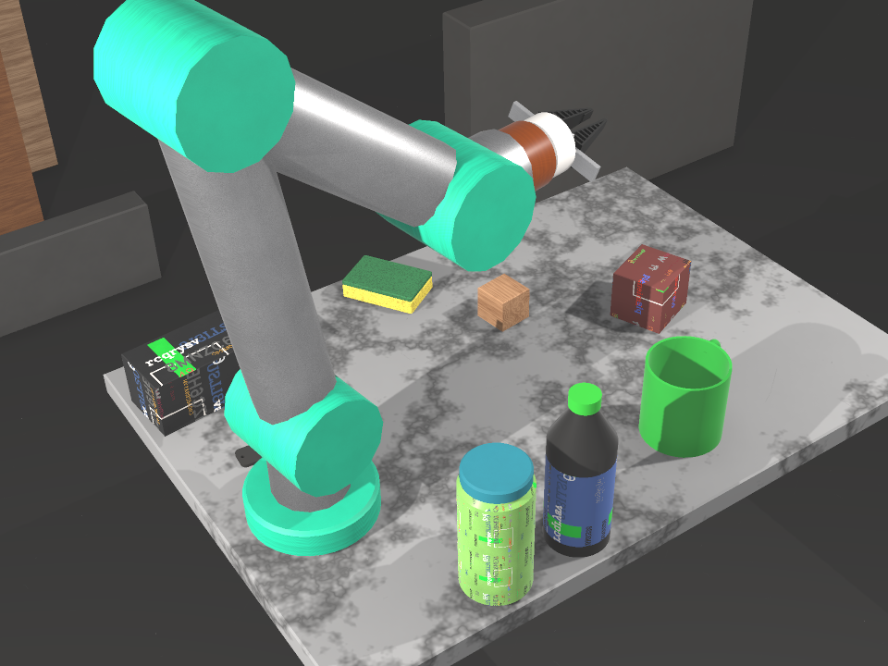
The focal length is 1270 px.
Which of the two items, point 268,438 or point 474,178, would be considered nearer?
point 474,178

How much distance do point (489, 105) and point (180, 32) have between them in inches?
82.92

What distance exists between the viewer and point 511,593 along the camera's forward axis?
116.6 cm

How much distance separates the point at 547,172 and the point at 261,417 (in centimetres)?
35.4

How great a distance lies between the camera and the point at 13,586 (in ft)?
7.739

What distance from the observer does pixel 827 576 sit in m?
2.338

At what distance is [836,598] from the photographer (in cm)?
229.9

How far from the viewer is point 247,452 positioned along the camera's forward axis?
1343mm

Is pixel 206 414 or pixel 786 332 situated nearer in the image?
pixel 206 414

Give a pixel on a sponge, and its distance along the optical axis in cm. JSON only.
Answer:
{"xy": [388, 284], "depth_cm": 153.9}

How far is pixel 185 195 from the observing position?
98.4 centimetres

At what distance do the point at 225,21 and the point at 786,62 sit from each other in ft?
10.949

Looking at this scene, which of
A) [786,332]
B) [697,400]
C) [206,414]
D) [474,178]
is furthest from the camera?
[786,332]

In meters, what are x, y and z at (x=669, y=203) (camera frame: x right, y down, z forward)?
(0.303, -0.174, 1.713)

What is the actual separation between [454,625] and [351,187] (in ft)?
1.357

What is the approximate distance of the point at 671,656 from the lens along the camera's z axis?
220.6 cm

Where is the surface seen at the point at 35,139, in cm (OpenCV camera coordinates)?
(-111.5, -52.9, 347.8)

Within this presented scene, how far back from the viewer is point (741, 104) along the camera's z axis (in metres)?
3.751
